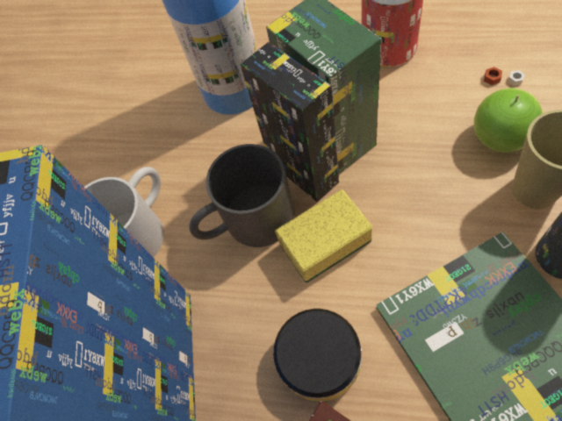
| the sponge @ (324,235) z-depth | 0.53 m. |
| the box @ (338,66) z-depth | 0.46 m. |
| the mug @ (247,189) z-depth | 0.61 m. |
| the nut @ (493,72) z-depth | 0.64 m. |
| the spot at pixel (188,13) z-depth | 0.53 m. |
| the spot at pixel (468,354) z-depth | 0.49 m. |
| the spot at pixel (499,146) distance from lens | 0.56 m. |
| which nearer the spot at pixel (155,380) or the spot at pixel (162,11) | The spot at pixel (155,380). |
